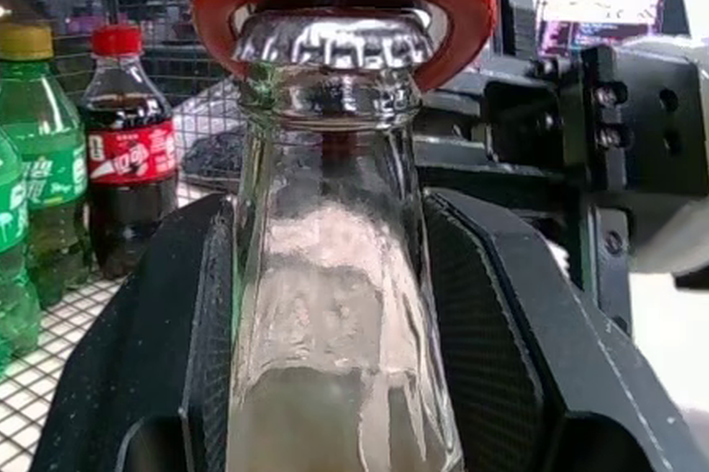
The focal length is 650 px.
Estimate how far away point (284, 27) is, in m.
0.087
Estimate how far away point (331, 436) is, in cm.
9.1
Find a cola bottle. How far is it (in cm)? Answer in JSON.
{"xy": [130, 135], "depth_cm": 42.0}
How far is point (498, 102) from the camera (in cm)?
16.3
